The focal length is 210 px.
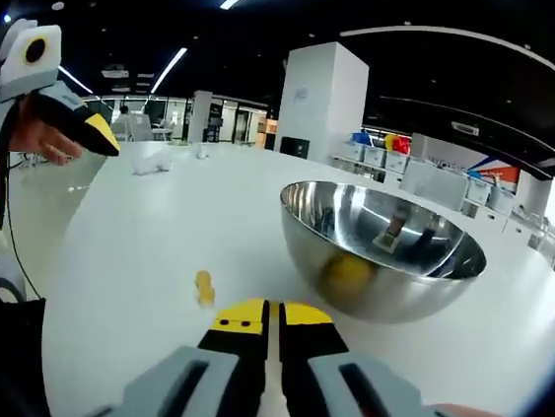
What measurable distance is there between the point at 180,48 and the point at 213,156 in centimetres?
411.3

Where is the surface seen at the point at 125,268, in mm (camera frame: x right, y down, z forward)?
(-152, 63, 162)

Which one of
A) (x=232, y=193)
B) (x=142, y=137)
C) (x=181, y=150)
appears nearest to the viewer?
(x=232, y=193)

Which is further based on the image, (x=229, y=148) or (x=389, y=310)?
(x=229, y=148)

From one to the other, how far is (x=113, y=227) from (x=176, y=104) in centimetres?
732.3

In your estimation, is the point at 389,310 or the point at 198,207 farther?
the point at 198,207

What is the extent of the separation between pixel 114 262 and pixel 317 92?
3185 millimetres

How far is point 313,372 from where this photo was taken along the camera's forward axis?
5.0cm

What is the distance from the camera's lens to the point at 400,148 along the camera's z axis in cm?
198.2

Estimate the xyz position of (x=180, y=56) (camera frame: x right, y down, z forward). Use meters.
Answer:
(-2.164, -3.398, 3.367)

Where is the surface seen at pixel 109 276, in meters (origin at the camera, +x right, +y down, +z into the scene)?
(-0.160, 0.068, 0.144)

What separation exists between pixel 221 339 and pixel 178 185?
431mm

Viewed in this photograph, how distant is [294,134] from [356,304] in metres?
3.271

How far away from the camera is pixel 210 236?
0.261m

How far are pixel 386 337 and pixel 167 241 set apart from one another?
25.8 cm

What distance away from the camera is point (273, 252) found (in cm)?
25.2

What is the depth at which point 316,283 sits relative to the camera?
0.423 feet

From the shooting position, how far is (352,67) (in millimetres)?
2631

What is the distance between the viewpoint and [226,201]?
391 millimetres

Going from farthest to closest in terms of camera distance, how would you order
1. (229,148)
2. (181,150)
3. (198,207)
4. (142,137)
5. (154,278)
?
(142,137) → (229,148) → (181,150) → (198,207) → (154,278)

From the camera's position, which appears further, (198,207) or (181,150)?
(181,150)

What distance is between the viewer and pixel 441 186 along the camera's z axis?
3.254ft

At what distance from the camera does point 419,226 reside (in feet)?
0.623
